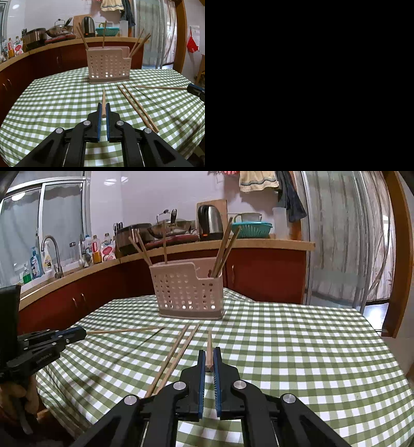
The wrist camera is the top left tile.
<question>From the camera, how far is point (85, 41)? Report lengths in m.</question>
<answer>Its depth is about 0.289 m.</answer>
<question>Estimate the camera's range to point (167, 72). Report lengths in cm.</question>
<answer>Roughly 48.3 cm from the viewpoint.</answer>
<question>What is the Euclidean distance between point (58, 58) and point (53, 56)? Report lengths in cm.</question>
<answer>About 5.7 cm.</answer>
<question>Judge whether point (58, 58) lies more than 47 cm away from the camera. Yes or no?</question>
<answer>yes</answer>
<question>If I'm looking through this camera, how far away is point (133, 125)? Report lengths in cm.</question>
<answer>That's 19.6 cm.</answer>
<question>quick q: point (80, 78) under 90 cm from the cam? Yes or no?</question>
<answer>yes</answer>
